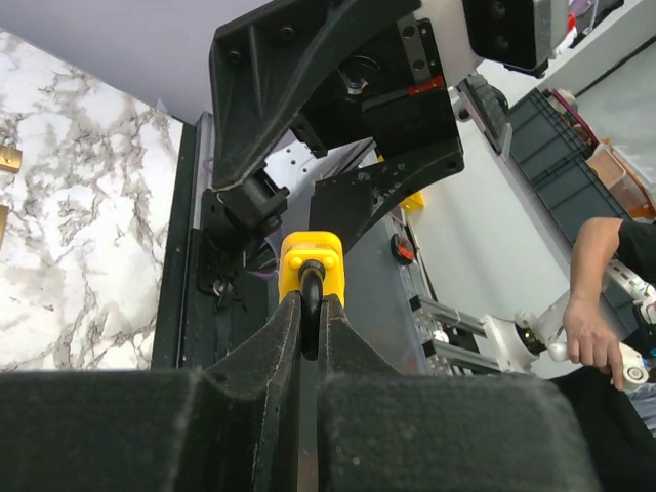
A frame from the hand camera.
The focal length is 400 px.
Tell me the distance between the camera and point (334, 193). Use meters.
=> 0.27 meters
If you measured straight from point (531, 166) to point (334, 193) with a ruler, what would you get? Use meters.
=> 2.63 meters
Give me the range from the camera to point (123, 182). Use meters.
=> 0.56 meters
Guess how far point (258, 271) is from the lens. Use meters.
=> 0.63 meters
Need to know the nearer one: point (531, 166) or point (638, 137).
=> point (638, 137)
